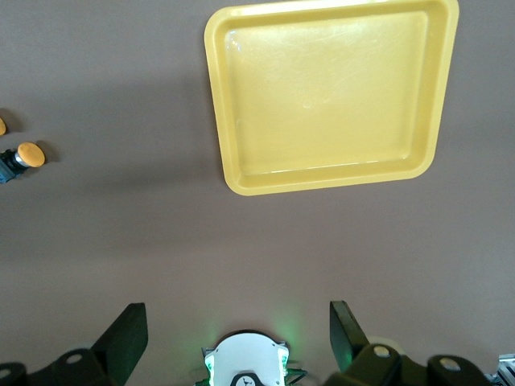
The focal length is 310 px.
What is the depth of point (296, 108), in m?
0.467
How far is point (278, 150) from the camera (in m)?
0.496
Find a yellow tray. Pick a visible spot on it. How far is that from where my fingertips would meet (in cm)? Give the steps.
Where the fingertips would meet: at (239, 307), depth ≈ 16.4 cm
Yellow tray: at (327, 88), depth ≈ 45.6 cm
Forward = object depth - fingertip depth = 45.6 - 16.4 = 29.2 cm
Right of the fingertips ≈ 11.1 cm
Down from the fingertips ≈ -21.5 cm
Total distance = sqrt(forward^2 + right^2 + down^2) = sqrt(29.2^2 + 11.1^2 + (-21.5)^2) = 37.9 cm
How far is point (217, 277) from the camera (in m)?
0.605
